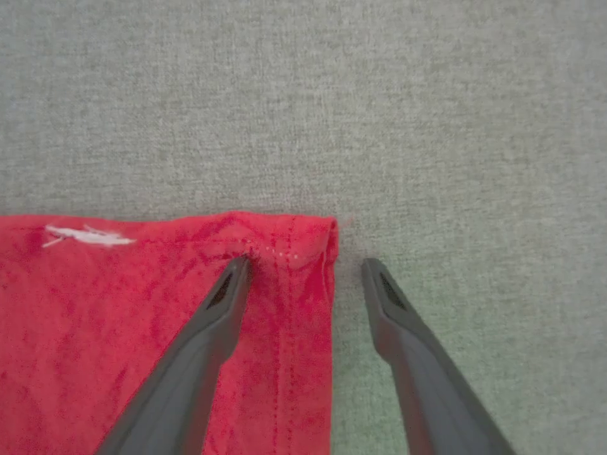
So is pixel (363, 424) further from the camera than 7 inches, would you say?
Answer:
No.
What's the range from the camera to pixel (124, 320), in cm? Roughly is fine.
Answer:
10 centimetres.
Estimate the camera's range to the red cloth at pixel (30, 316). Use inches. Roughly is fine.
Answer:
4 inches.
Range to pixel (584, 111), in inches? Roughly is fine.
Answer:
4 inches.
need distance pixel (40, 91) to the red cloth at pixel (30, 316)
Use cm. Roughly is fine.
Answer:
8 centimetres.
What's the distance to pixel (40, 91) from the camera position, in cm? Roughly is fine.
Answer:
11 centimetres.
